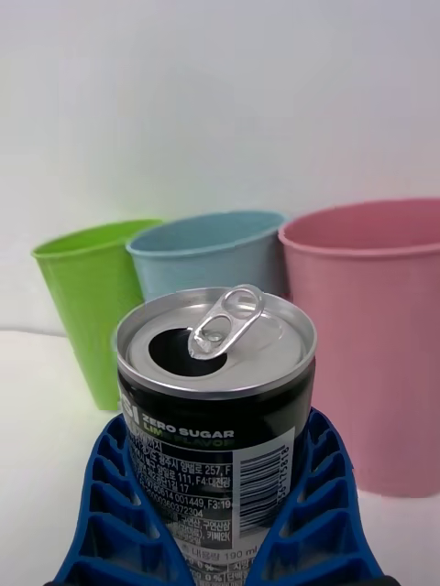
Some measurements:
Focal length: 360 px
Question: If you measured from the camera, would the light blue bin @ (x=215, y=252) or the lime green bin @ (x=88, y=293) be closer? Return JSON.
Answer: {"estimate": "light blue bin"}

Question: At what distance from the camera does the pink bin @ (x=377, y=339) appear? I need it in mm. Return JSON.
Answer: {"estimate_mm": 248}

Question: What's the distance from my viewpoint to point (x=46, y=109)? I need it in mm. Return JSON.
Answer: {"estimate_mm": 498}

Question: Answer this for the image: point (x=355, y=37) closer to the camera than point (x=327, y=165)? Return JSON.
Answer: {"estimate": true}

Question: If I'm looking through this camera, how far away is point (x=294, y=230)? I need it in mm. Return JSON.
Answer: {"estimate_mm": 331}

Question: Camera distance of point (x=57, y=74)? I need it in mm. Return JSON.
Answer: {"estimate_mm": 467}

Question: In this picture, how far from the camera is point (x=334, y=109)? I need it in mm. Return JSON.
Answer: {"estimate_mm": 347}

Question: Where along the depth axis is point (x=385, y=108), counting from the camera? I need it in mm. Return JSON.
Answer: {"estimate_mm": 327}

